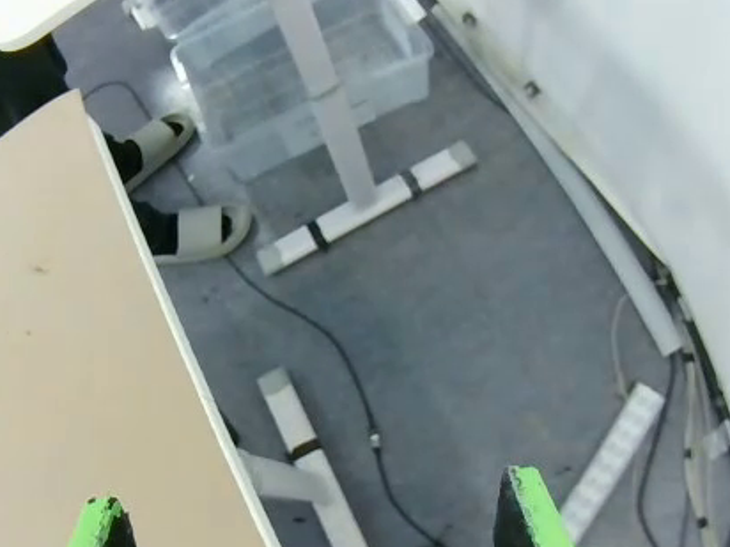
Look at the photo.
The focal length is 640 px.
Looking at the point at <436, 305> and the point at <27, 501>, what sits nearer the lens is the point at <27, 501>.
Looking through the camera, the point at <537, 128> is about 1.46 metres away.
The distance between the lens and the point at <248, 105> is 1.53 metres.
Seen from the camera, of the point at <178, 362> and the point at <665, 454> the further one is the point at <665, 454>.
